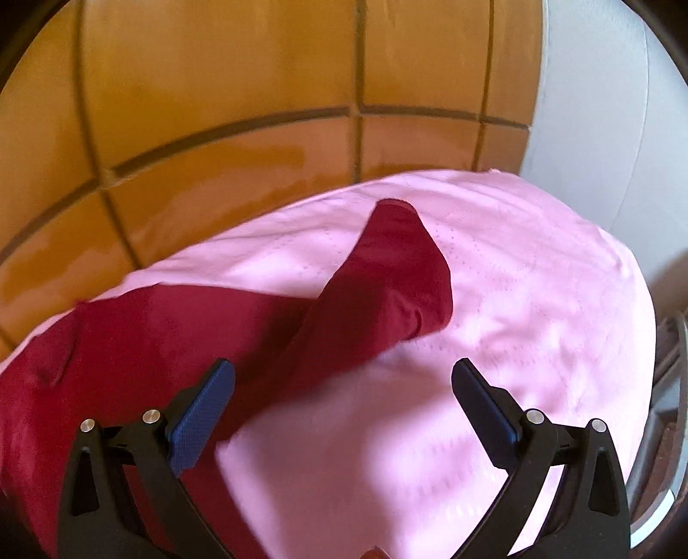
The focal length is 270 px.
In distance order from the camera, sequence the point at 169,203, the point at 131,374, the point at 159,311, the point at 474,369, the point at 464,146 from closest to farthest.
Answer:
the point at 474,369 → the point at 131,374 → the point at 159,311 → the point at 169,203 → the point at 464,146

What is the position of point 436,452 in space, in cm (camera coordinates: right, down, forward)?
(6.3, 10.9, 14.4)

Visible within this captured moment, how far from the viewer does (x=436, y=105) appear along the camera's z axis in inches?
17.69

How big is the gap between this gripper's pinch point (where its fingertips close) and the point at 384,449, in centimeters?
7.7

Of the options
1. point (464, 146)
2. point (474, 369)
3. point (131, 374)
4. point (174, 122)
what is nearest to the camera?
point (474, 369)

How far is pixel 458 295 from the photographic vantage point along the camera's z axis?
0.254m

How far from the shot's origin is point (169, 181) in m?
0.295

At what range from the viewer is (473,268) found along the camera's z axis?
0.283 m

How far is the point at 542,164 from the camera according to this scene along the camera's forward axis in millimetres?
746

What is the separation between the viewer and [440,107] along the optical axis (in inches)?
18.03

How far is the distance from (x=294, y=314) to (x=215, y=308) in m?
0.070

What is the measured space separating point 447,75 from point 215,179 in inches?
20.44

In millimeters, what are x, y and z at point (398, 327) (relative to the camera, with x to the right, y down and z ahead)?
(40, 28, 182)

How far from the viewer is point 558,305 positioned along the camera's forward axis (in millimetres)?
236

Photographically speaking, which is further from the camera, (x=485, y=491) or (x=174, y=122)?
(x=174, y=122)

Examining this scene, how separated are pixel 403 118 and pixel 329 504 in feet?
1.886

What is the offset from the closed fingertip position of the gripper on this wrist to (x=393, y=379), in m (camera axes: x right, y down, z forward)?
(0.037, 0.032, 0.058)

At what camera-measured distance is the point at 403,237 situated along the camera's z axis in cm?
25.5

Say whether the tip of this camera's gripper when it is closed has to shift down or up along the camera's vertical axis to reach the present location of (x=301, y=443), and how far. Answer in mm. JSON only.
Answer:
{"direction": "down", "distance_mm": 67}

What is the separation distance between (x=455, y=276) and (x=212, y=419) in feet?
0.872

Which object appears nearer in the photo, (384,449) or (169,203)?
(384,449)

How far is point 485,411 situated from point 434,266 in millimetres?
165

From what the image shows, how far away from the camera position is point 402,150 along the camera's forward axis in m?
0.485

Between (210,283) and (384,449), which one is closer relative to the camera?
(384,449)

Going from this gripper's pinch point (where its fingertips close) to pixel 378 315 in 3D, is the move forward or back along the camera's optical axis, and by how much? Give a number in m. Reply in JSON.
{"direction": "forward", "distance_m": 0.048}

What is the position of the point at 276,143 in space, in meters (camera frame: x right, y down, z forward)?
(-0.097, -0.216, 0.352)
